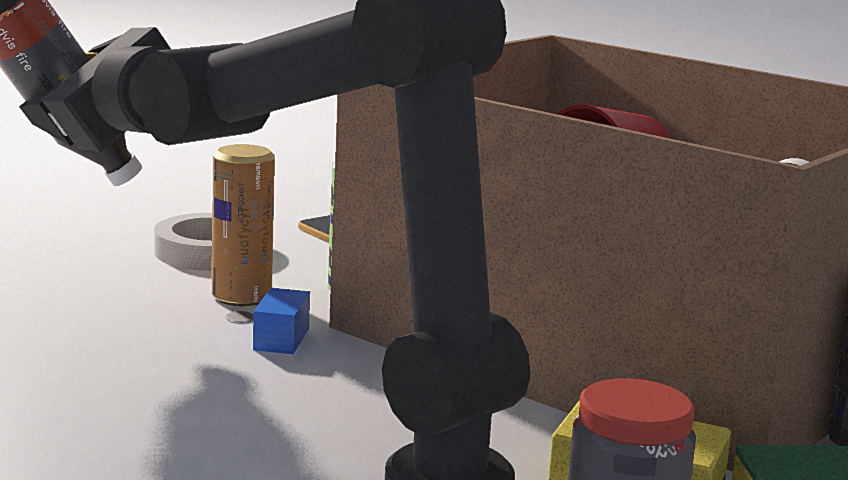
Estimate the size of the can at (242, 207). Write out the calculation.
Real span ≈ 13.9 cm
Edges: (242, 305), (243, 144)
Apparent span = sqrt((243 - 242)^2 + (305 - 144)^2) = 161 px
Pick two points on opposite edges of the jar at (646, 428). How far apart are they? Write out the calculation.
Real span ≈ 6.9 cm
Edges: (572, 428), (691, 428)
Apparent span = 691 - 572 = 119 px
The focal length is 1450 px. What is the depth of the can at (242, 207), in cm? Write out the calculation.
Distance = focal length * real span / apparent span = 1450 * 13.9 / 161 = 125.2 cm
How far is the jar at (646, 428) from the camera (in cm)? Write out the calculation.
Distance = focal length * real span / apparent span = 1450 * 6.9 / 119 = 84.1 cm
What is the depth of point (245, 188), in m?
1.23
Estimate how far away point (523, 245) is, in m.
1.08
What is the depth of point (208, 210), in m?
1.53
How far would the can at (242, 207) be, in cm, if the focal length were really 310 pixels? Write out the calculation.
Distance = focal length * real span / apparent span = 310 * 13.9 / 161 = 26.8 cm
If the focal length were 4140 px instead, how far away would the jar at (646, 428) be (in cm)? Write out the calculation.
Distance = focal length * real span / apparent span = 4140 * 6.9 / 119 = 240.1 cm
